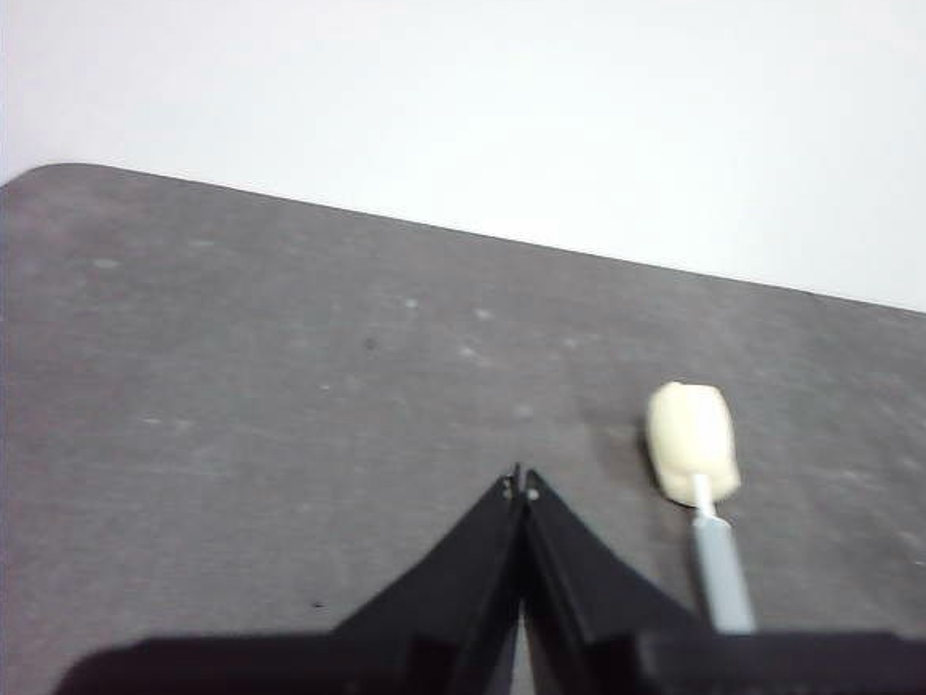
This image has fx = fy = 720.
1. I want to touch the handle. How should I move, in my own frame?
About 10.5 cm right, 18.1 cm down and 19.7 cm forward.
